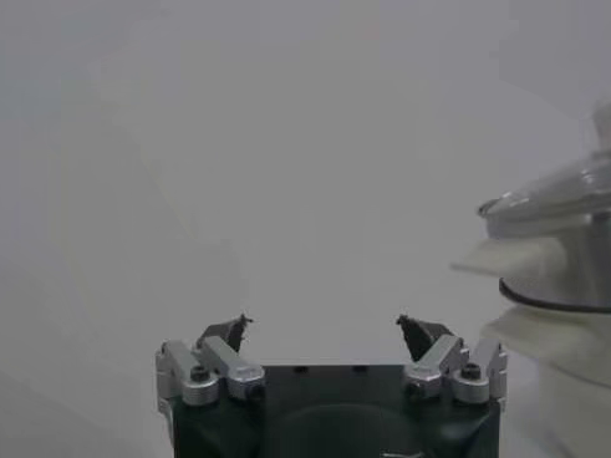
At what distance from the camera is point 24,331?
533 mm

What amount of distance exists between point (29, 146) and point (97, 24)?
7.12 inches

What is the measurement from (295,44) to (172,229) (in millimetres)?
301

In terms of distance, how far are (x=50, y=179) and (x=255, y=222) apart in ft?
0.898

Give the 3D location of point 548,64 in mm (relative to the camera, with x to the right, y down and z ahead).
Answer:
(332, -225, 559)

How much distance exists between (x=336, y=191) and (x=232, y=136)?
160 mm

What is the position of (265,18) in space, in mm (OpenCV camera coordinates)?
(-54, -285, 551)

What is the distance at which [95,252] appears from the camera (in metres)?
0.543

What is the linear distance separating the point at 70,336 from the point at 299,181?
37.1 cm

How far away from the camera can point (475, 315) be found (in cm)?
58.3

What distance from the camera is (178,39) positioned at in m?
0.539

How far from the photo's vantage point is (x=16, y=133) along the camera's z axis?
1.706ft

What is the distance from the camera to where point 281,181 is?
557mm

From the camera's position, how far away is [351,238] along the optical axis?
561mm

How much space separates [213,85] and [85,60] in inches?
6.52

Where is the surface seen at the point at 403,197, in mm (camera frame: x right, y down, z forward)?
(135, -43, 562)

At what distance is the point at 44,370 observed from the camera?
533 mm

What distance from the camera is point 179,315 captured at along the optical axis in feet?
1.827
